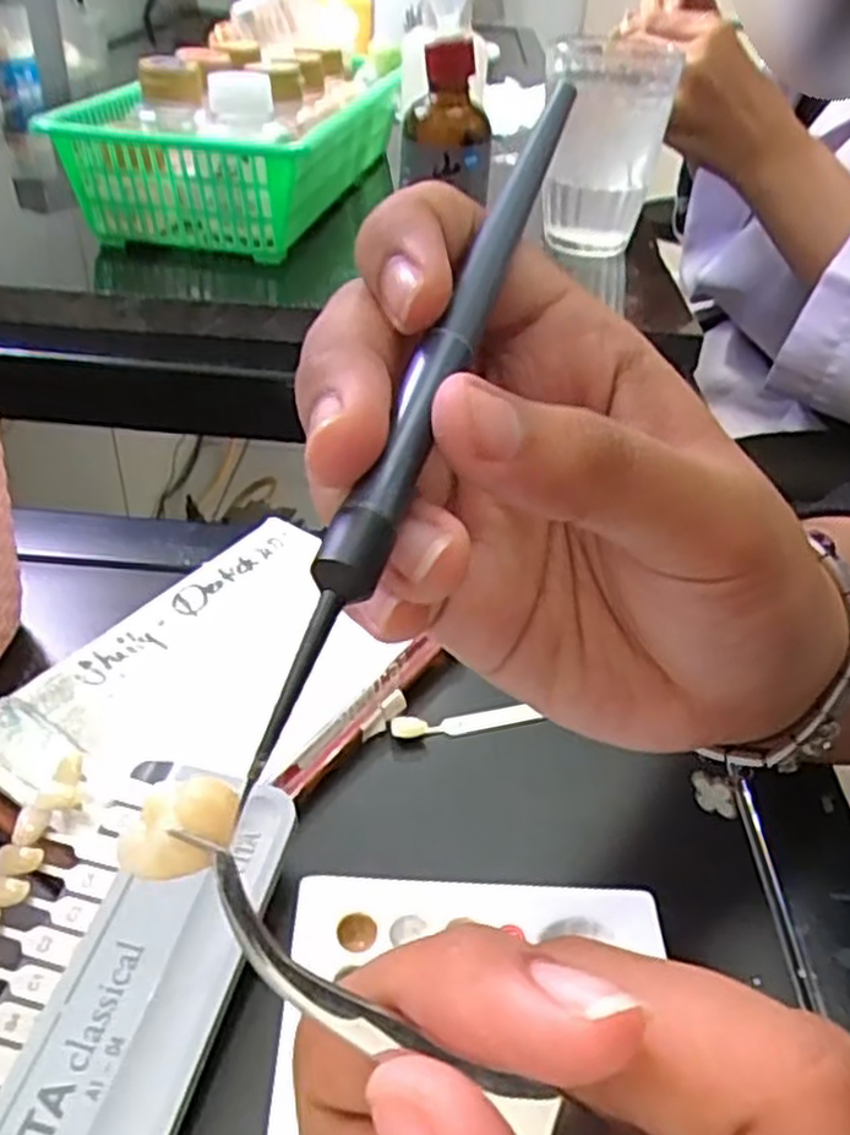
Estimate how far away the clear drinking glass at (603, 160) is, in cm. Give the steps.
Edges: (619, 41), (585, 258)
True size across the line of sight ≈ 11.3 cm
Size in the image = √((619 − 585)² + (258 − 41)²) = 220 px
Focal length ≈ 860 px
Depth = focal length × true size ÷ size in the image = 860 × 11.3 ÷ 220 = 44.2 cm
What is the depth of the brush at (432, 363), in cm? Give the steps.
Edges: (546, 108), (257, 778)
True size across the line of sight ≈ 11.2 cm
Size in the image = √((546 − 257)² + (778 − 108)²) = 730 px
Depth = focal length × true size ÷ size in the image = 860 × 11.2 ÷ 730 = 13.2 cm
